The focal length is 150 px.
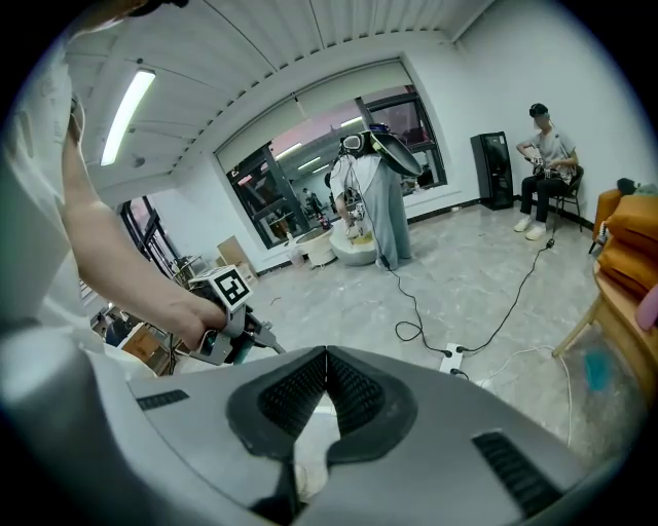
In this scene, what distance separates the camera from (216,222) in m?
2.524

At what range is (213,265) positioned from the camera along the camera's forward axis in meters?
3.054

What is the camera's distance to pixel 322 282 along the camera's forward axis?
180.3 centimetres

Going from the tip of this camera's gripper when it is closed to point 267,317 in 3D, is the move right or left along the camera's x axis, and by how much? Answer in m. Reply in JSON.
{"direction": "left", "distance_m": 0.693}

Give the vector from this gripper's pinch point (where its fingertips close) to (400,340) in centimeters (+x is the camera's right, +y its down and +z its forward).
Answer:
(41.9, 34.4, 72.8)

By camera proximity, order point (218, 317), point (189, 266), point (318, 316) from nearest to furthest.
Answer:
point (218, 317), point (318, 316), point (189, 266)

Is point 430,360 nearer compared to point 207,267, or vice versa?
point 430,360

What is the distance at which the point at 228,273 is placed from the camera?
23.9 centimetres

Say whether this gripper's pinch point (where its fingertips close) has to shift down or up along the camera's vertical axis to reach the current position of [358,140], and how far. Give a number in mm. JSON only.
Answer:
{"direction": "up", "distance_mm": 962}

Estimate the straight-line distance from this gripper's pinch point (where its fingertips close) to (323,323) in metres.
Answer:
1.187

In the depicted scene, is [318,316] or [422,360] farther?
[318,316]

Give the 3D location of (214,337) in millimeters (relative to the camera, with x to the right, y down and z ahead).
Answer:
(-170, 94, 188)

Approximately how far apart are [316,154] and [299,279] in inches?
81.47

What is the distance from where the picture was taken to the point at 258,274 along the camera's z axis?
303.2cm

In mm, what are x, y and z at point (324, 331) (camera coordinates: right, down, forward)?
(-48, 448, 1159)

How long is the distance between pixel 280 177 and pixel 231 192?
0.948 m

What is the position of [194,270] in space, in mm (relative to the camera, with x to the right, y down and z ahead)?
(-2865, -57, 2681)

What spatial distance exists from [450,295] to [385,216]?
765mm

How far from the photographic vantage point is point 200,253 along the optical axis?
116.15 inches

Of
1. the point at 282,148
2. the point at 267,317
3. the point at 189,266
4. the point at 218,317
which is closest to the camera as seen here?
the point at 218,317

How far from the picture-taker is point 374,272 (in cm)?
151.7

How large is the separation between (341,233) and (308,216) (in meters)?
1.188

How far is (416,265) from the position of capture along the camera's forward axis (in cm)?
132.2

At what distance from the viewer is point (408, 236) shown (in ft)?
4.449

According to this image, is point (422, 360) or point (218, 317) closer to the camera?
point (218, 317)

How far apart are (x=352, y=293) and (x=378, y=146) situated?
116.0cm

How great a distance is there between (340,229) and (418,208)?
122.0 cm
